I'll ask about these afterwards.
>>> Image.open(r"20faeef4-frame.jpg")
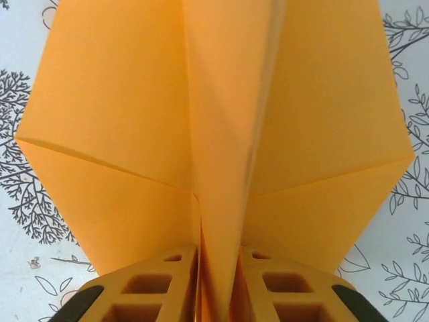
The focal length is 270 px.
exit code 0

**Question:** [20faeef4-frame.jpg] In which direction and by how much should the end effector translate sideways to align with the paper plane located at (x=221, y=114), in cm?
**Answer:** 0.1 cm to the right

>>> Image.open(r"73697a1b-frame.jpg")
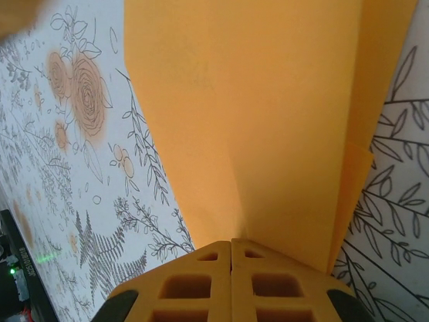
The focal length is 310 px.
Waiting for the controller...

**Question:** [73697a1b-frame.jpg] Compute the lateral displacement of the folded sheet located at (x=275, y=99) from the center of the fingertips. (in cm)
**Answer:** 1.0 cm to the right

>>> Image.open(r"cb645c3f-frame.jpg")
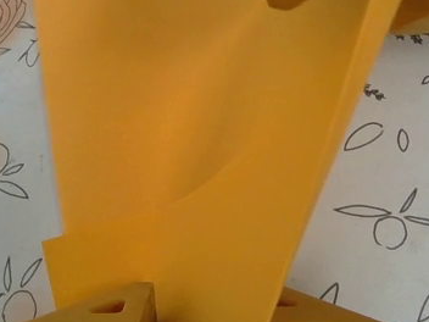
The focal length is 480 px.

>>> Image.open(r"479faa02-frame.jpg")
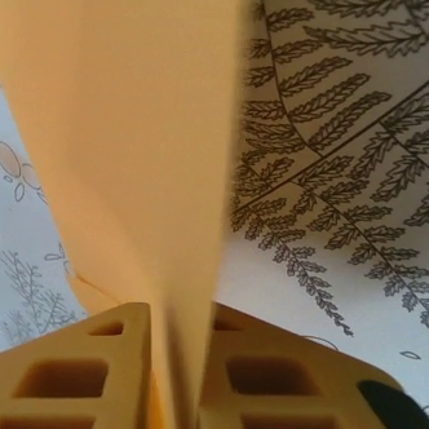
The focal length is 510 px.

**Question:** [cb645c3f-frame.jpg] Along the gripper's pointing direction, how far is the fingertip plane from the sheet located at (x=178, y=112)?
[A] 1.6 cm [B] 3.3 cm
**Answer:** B

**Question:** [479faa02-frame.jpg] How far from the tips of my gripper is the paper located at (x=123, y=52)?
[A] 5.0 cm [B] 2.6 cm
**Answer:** A

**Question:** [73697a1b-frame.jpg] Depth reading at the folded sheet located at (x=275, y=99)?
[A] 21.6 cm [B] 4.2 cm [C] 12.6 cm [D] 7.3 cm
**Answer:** D

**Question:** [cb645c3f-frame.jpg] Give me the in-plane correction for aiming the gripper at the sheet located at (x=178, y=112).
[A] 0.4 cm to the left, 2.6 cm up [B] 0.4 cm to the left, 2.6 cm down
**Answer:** A

